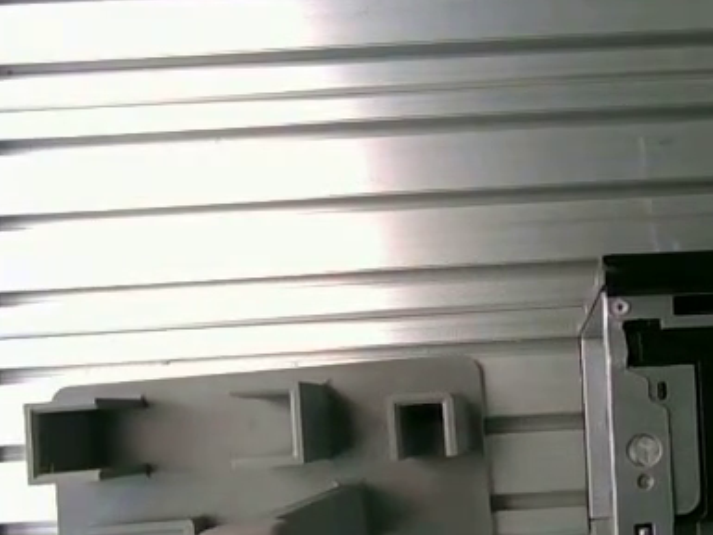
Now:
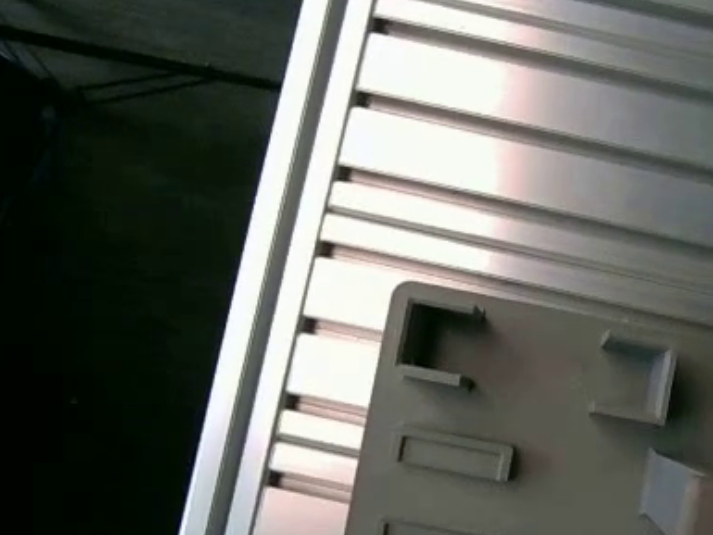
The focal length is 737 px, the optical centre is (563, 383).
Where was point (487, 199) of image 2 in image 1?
[130, 287]
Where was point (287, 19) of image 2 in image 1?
hidden
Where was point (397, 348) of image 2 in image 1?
[33, 461]
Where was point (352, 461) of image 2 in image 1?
out of view
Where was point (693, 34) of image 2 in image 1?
[281, 75]
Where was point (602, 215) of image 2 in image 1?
[238, 272]
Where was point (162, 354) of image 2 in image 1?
hidden
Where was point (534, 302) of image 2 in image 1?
[194, 373]
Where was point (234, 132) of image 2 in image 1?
hidden
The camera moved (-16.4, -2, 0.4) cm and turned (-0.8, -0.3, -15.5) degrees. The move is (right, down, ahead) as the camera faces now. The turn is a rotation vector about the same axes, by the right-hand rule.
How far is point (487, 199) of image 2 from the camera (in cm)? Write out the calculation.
Same point in image 1: (130, 287)
Lens distortion: small
Corrected for the turn = (130, 287) rotated by (0.8, 0.3, 15.5) degrees = (177, 165)
Disparity in x = 177 - 487 = -310 px
Pixels from centre = 177 - 563 = -386 px
Depth = (focal length · move right - pixels from centre · move ahead) / disparity = (737 · (-16.4) - (-386) · 0.4) / (-310) = (-12086.8 - (-154.4)) / (-310) = -11932.4 / (-310) = 38.5 cm
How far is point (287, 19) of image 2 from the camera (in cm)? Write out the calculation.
Same point in image 1: hidden, so can't triangulate
Depth by eye ≈ 119.4 cm
